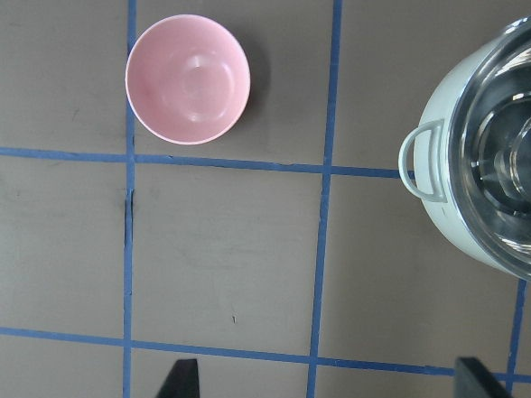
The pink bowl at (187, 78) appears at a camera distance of forty-nine centimetres.
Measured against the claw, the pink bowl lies left.
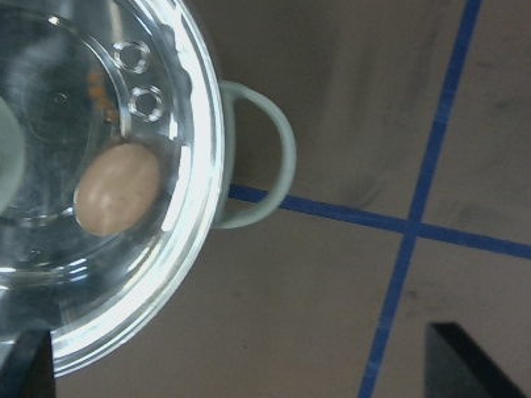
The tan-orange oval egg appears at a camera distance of thirty-two centimetres.
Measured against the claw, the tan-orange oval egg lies left.
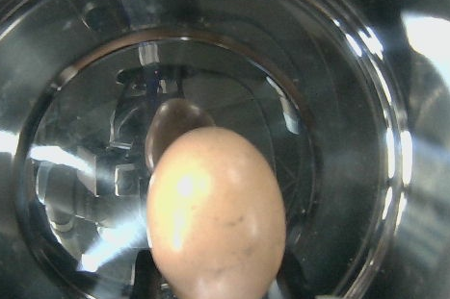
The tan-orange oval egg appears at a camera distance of thirteen centimetres.
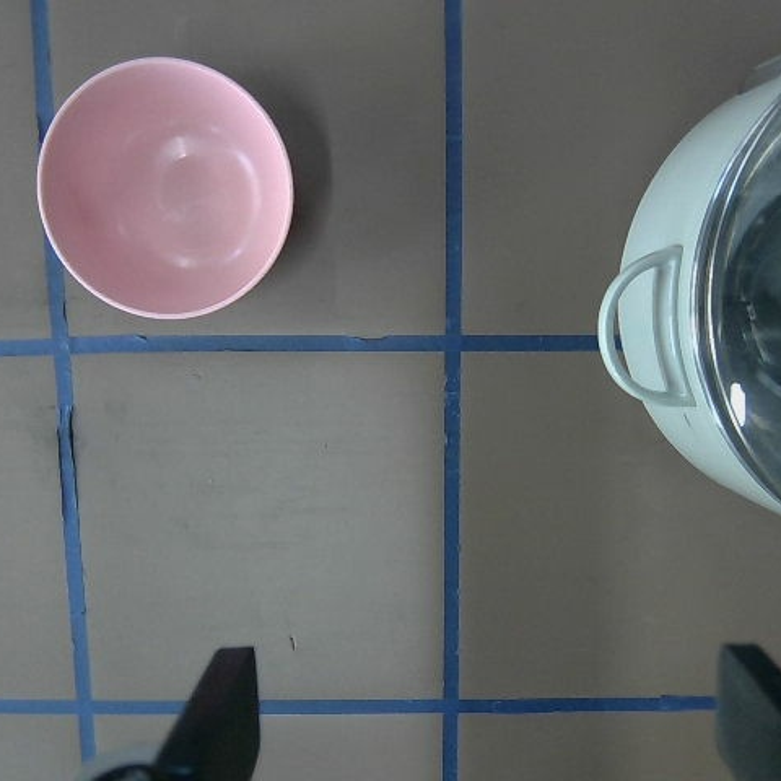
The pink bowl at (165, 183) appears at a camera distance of forty-four centimetres.
